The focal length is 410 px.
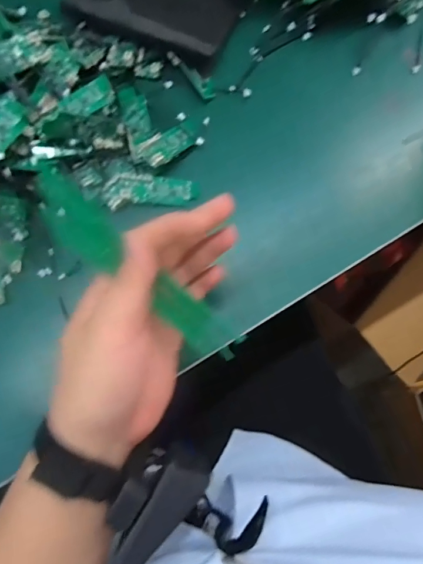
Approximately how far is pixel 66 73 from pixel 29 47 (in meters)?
0.033

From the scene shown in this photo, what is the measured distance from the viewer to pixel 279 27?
0.397 meters

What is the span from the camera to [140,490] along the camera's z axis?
220mm

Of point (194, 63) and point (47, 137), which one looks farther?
point (194, 63)

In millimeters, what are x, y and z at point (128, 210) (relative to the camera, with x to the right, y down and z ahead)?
(-73, -64, 358)

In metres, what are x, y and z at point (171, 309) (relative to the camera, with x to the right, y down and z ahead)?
(-0.024, 0.017, 0.247)

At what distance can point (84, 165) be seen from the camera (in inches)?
13.61

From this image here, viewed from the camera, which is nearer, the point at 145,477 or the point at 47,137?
the point at 145,477

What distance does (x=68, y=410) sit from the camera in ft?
0.712

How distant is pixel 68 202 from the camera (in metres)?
0.348

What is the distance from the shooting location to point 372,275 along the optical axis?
71.9cm

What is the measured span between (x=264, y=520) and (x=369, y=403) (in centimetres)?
64.8

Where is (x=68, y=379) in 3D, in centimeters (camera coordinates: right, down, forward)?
(-7.6, 5.2, 21.6)

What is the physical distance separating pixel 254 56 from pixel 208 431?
42.0 centimetres

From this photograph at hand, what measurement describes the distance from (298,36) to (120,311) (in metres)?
0.344

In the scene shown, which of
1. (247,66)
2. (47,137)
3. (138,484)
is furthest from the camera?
(247,66)

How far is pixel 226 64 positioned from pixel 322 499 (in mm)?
384

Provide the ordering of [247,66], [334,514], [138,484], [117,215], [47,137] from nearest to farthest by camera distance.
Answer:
[138,484]
[334,514]
[47,137]
[117,215]
[247,66]

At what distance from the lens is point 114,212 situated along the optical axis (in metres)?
0.354

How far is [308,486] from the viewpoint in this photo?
288 mm

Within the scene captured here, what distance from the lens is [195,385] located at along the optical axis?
50.5 cm

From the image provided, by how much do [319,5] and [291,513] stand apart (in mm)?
428

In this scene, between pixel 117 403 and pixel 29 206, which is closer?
pixel 117 403
